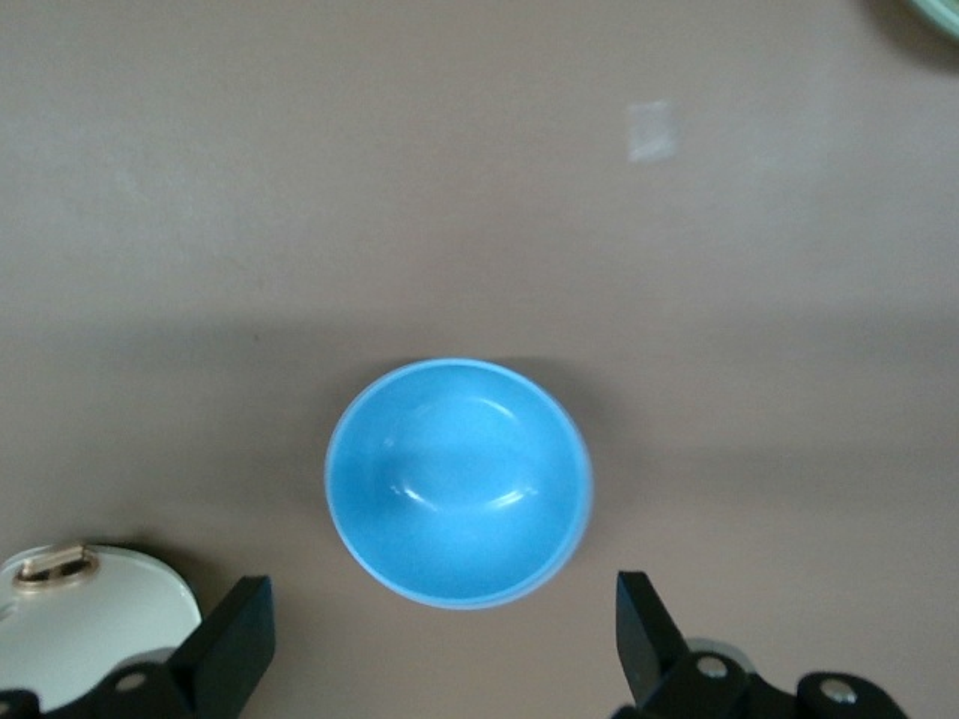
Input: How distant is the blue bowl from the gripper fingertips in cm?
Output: 18.3 cm
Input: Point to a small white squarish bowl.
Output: I can't answer that: there isn't a small white squarish bowl in the photo.
